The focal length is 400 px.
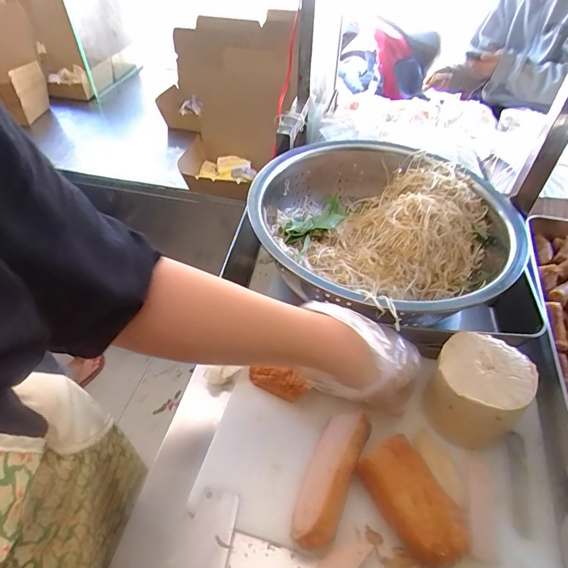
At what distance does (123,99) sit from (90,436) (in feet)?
3.44

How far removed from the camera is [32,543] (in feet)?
0.82

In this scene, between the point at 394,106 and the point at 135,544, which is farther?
the point at 394,106

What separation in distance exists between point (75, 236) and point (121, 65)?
3.789 ft

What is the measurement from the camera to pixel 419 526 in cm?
35.4

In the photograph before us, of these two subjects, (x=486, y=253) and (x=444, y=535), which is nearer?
(x=444, y=535)

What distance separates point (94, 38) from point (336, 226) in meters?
0.92

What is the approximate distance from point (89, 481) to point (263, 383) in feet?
0.67

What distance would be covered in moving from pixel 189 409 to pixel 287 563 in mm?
230

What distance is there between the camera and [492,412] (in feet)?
1.27

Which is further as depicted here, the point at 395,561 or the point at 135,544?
the point at 135,544

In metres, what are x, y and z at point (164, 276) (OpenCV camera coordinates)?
(-0.105, -0.006, 0.350)

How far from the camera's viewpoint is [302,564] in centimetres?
37.6

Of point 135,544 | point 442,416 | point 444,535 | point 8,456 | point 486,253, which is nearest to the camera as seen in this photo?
point 8,456

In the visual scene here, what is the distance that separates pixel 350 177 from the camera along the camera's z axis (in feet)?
2.35

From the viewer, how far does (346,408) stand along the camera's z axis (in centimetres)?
45.8

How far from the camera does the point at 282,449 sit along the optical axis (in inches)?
17.29

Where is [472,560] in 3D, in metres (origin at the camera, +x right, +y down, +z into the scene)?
(0.173, 0.255, 0.367)

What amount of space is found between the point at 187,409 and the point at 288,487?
0.19 metres

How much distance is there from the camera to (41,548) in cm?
25.6

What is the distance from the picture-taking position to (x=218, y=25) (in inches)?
40.12

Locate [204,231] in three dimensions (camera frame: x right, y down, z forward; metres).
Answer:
(-0.180, -0.119, 0.901)

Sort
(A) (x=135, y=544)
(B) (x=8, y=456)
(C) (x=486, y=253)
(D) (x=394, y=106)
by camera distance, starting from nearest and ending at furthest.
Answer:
(B) (x=8, y=456) < (A) (x=135, y=544) < (C) (x=486, y=253) < (D) (x=394, y=106)
